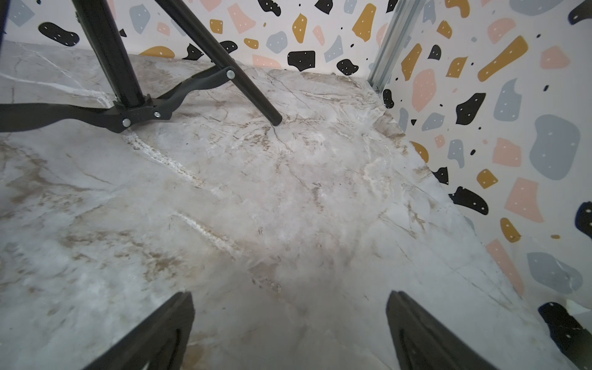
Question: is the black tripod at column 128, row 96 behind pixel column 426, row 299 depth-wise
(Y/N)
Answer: Y

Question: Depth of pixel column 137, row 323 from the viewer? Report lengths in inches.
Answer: It's roughly 5.1 in from the lens.

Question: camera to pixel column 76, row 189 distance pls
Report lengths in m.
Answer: I'd say 0.175 m.

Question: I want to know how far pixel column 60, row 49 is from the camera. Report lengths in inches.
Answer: It's roughly 11.6 in from the lens.

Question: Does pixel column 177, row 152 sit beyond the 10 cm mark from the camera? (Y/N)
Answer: Y

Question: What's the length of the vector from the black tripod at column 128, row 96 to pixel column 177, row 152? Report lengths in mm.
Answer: It comes to 66 mm.

